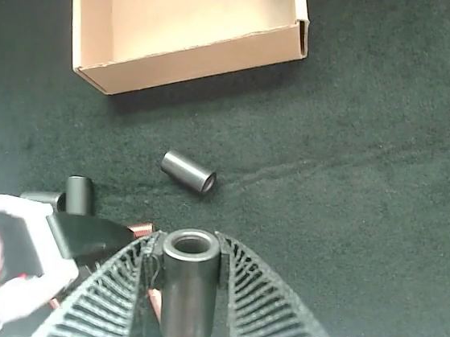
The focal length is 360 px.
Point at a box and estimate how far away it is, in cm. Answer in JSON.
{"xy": [132, 44], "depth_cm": 28.3}
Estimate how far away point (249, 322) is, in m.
0.090
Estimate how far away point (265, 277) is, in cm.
10.5
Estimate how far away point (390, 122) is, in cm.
22.5
